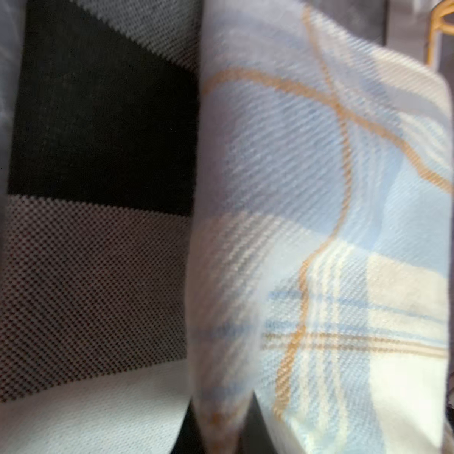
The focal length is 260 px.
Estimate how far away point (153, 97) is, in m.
0.125
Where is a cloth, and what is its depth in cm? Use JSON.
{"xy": [312, 308], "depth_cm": 11.6}
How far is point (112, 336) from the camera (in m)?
0.118
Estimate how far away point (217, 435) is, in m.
0.062
